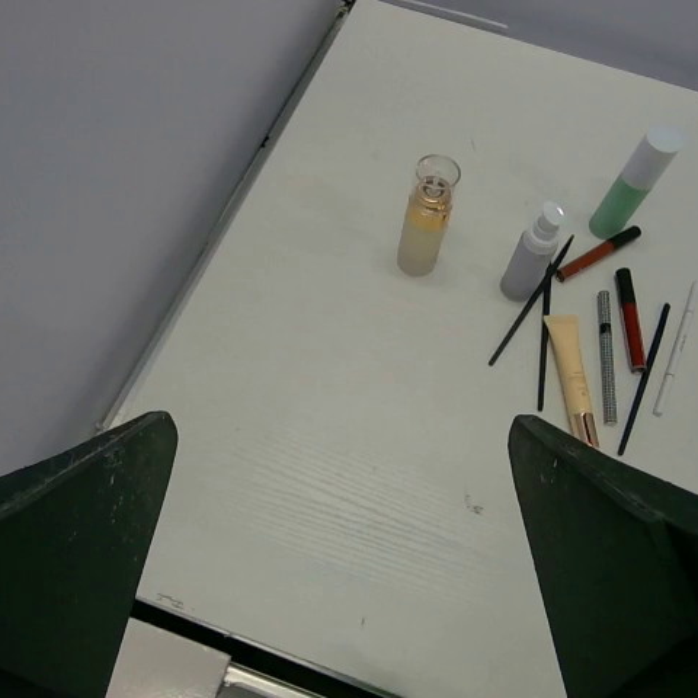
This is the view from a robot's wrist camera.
1. Give the vector from the gripper fingertips to the tan tube in cm, in the camera frame with x right, y down, z forward.
(18.0, 0.1, 32.9)
